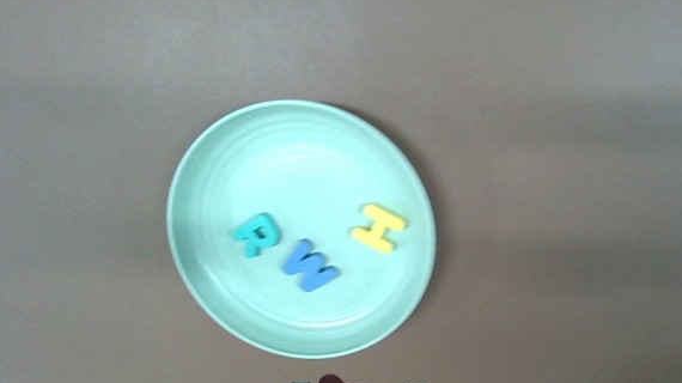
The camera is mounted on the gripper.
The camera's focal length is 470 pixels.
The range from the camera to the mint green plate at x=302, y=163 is 34 cm.
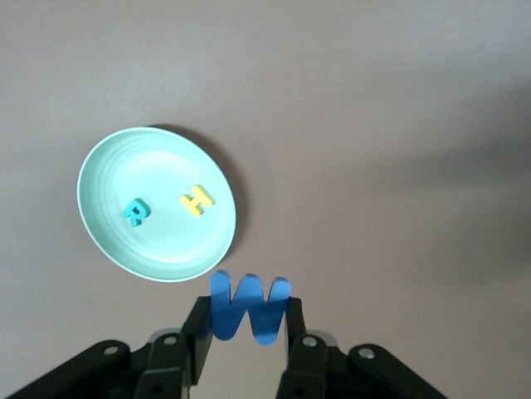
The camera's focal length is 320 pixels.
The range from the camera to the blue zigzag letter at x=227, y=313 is 16 cm.
